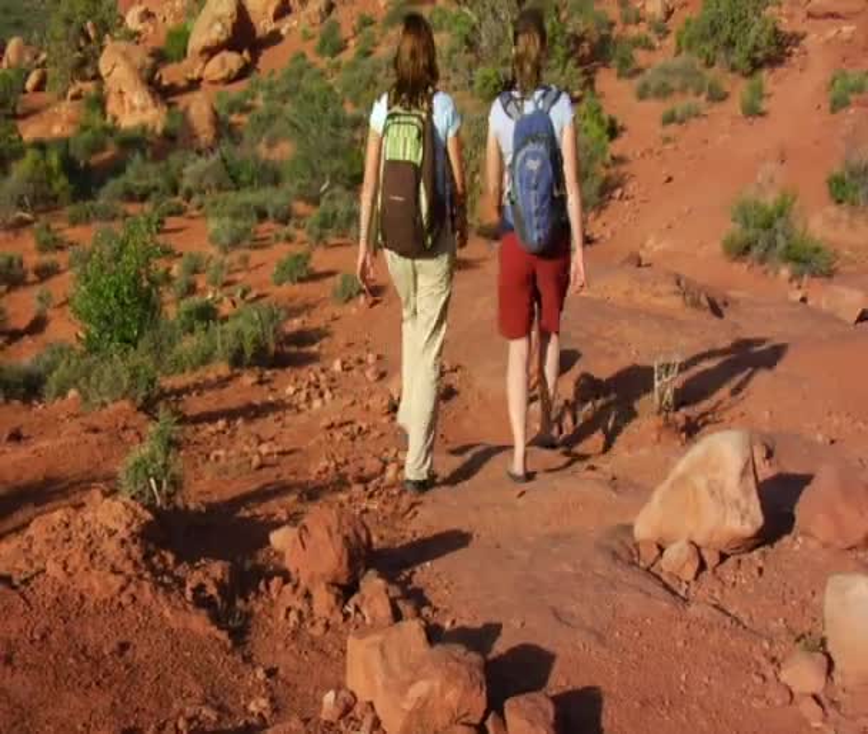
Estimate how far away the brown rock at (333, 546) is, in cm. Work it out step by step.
Endpoints: (285, 549), (371, 549)
True span ≈ 30.9 cm
Span in pixels = 371 − 285 = 86 px
Focal length ≈ 1150 px
Depth = focal length × true span ÷ span in pixels = 1150 × 30.9 ÷ 86 = 413.2 cm
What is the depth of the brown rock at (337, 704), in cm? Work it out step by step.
Endpoints: (321, 703), (355, 703)
True span ≈ 10.4 cm
Span in pixels = 355 − 321 = 34 px
Depth = focal length × true span ÷ span in pixels = 1150 × 10.4 ÷ 34 = 351.8 cm
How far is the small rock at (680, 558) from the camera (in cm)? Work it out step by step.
Endpoints: (683, 540), (683, 582)
True span ≈ 15.9 cm
Span in pixels = 582 − 540 = 42 px
Depth = focal length × true span ÷ span in pixels = 1150 × 15.9 ÷ 42 = 435.4 cm
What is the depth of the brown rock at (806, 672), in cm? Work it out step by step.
Endpoints: (779, 671), (828, 671)
True span ≈ 15.8 cm
Span in pixels = 828 − 779 = 49 px
Depth = focal length × true span ÷ span in pixels = 1150 × 15.8 ÷ 49 = 370.8 cm
